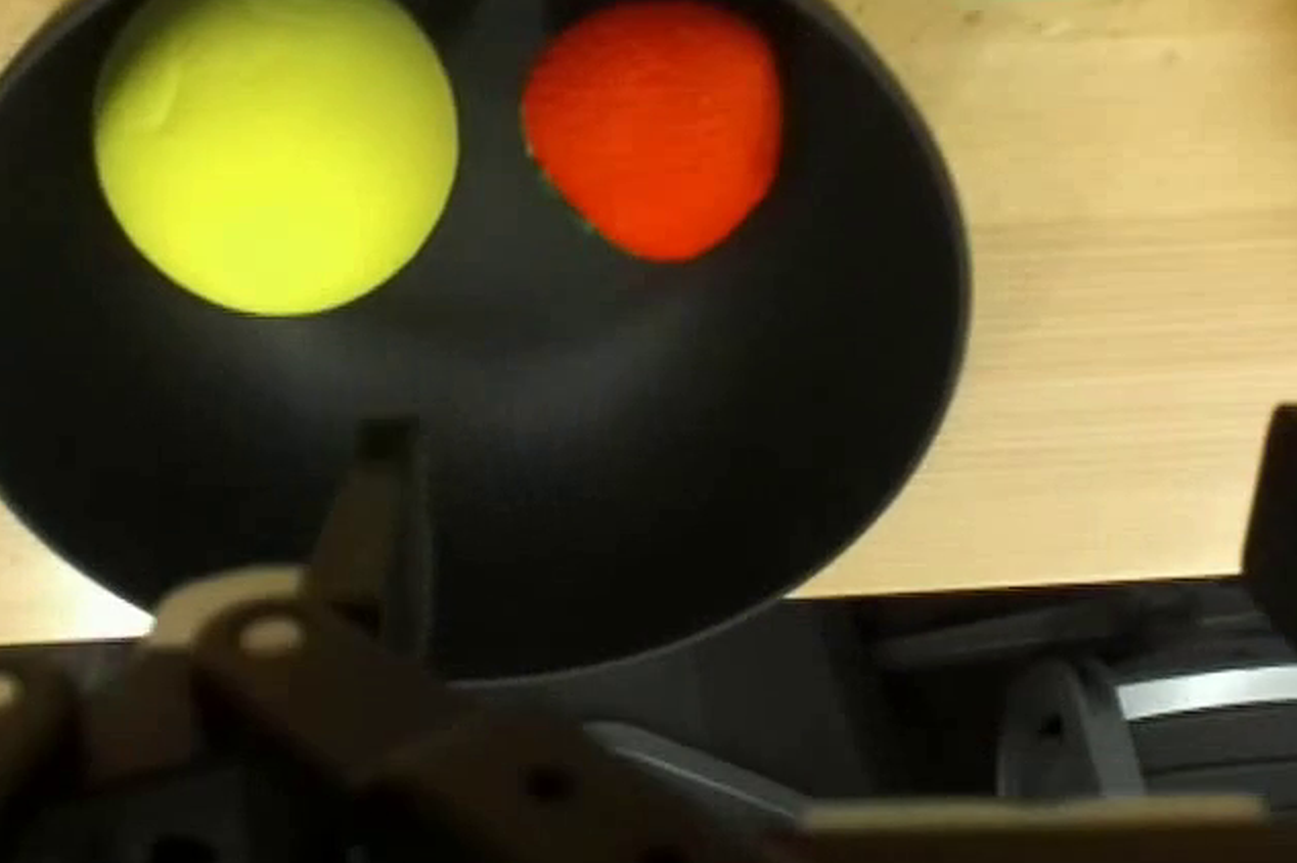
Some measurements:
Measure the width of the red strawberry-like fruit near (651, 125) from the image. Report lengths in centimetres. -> 4.5
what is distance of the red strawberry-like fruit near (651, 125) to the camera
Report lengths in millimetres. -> 252
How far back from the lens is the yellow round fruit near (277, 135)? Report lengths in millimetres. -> 229
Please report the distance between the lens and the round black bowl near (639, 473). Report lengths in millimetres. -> 318
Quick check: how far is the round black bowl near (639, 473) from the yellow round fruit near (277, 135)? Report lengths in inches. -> 4.6
